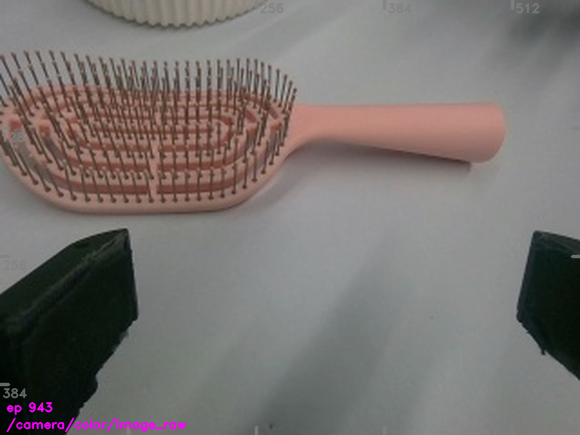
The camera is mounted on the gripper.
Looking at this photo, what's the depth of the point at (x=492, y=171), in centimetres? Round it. 22 centimeters
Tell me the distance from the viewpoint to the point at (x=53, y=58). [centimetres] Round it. 21 centimeters
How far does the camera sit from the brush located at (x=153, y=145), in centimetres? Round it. 18 centimeters
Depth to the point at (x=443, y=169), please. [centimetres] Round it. 21 centimeters
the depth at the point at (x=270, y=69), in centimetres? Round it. 24 centimeters
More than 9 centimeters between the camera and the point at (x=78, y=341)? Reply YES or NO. NO
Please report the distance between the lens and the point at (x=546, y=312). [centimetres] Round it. 8 centimeters
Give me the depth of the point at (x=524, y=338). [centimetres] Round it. 16 centimeters
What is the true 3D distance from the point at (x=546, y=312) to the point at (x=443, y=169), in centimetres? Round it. 14 centimeters
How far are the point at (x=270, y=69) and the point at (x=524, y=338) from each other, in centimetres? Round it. 19 centimeters
